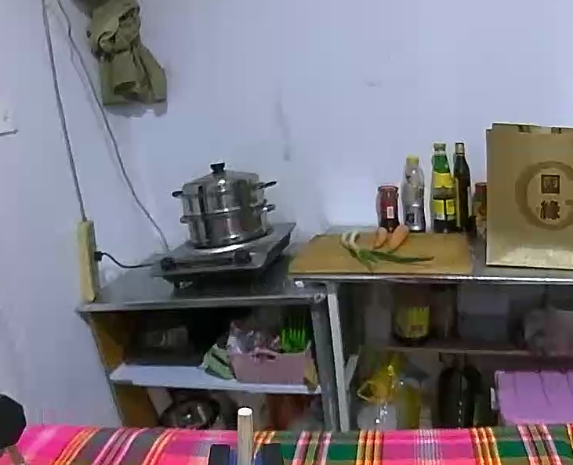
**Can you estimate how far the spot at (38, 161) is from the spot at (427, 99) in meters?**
about 1.13 m

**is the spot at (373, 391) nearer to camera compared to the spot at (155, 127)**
yes

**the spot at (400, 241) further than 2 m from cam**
no

